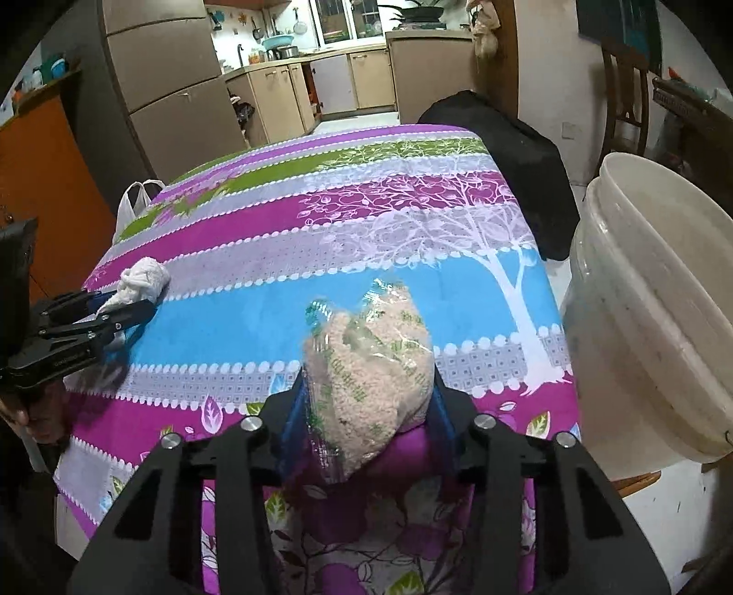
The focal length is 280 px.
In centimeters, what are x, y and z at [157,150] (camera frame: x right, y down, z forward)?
(-69.9, -50.0, 62.7)

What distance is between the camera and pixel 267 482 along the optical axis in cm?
6.2

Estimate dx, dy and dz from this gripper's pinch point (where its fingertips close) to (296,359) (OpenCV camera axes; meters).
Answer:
(-0.039, -0.006, 0.012)

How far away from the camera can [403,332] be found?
4.23 inches

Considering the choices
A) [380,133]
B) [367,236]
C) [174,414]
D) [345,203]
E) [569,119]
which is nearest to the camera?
[174,414]

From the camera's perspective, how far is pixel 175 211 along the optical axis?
32.3 cm

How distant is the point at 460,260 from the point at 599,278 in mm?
89

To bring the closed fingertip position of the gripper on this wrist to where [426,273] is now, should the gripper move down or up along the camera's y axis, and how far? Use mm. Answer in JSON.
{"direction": "up", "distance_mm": 53}

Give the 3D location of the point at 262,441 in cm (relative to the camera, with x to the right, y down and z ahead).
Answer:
(-3.1, 4.1, 7.0)

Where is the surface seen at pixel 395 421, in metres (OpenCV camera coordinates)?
(0.009, 0.041, 0.090)

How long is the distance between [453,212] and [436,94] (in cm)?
145.4

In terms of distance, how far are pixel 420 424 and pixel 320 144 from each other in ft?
1.277

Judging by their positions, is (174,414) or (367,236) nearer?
(174,414)

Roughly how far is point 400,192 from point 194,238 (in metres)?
0.214

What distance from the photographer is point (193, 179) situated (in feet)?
1.336

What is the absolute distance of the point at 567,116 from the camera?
896 millimetres

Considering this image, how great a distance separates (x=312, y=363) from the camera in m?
0.103

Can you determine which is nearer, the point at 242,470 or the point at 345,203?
the point at 242,470

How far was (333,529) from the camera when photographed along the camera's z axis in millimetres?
86

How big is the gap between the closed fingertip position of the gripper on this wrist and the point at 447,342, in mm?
42

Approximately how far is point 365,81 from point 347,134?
2.689 m

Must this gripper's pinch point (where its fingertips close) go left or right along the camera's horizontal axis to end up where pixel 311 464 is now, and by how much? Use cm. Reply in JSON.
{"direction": "left", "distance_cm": 2.6}

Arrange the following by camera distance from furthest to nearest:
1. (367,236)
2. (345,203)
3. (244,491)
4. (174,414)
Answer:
(345,203)
(367,236)
(174,414)
(244,491)

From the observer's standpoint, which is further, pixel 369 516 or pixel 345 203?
pixel 345 203

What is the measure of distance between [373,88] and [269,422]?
10.227 ft

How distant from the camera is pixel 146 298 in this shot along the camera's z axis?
0.178m

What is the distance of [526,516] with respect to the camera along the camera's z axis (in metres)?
0.073
